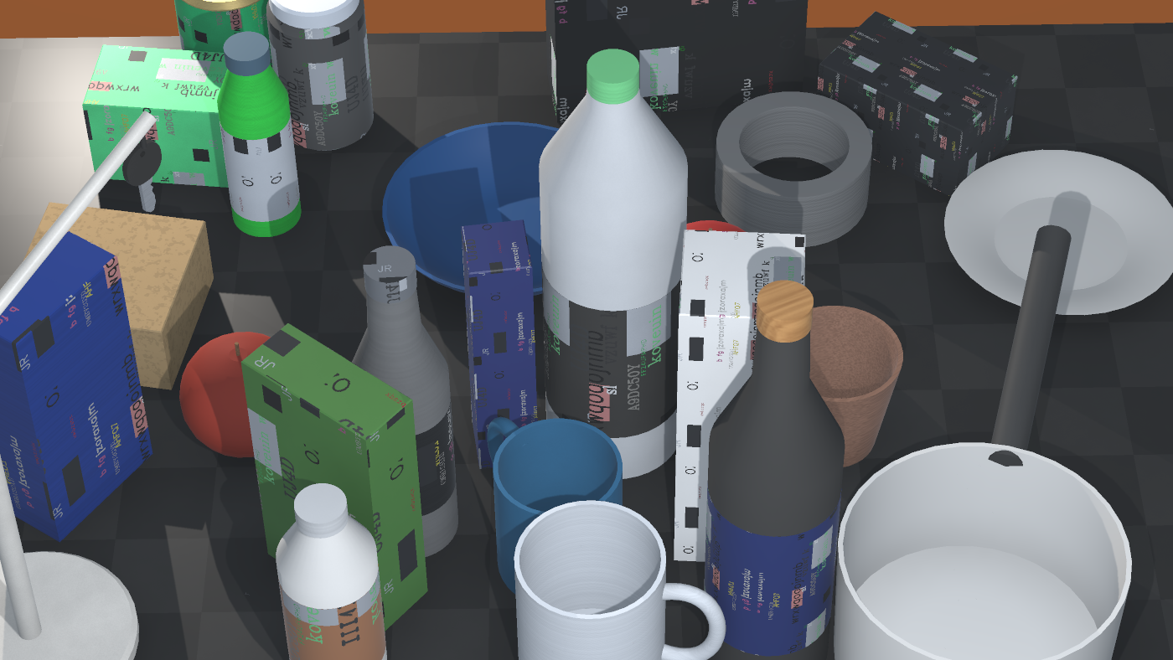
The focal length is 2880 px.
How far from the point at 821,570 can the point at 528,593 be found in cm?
16.9

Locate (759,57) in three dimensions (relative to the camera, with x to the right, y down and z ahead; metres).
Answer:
(0.123, -0.194, 2.056)

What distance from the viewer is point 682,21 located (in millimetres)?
2021

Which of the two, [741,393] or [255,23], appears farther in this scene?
[255,23]

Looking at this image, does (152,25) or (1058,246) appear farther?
(152,25)

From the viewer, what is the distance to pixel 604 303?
1.73 m

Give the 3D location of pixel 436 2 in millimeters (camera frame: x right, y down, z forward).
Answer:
(-126, -274, 2417)

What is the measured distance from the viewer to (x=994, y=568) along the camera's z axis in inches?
70.21

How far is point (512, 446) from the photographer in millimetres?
1754

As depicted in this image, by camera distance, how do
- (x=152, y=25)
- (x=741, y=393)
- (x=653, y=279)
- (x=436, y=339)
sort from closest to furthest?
(x=741, y=393) < (x=653, y=279) < (x=436, y=339) < (x=152, y=25)

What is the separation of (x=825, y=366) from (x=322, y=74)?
0.41 meters

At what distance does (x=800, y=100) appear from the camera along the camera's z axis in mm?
2017

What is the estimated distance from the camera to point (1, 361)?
170.2cm

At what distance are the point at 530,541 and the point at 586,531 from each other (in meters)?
0.04

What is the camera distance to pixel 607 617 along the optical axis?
64.40 inches

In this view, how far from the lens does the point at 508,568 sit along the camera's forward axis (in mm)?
1767

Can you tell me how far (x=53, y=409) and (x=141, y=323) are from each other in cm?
13.8

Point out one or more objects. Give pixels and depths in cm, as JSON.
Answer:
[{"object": "pot", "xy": [985, 533], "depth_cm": 178.5}]
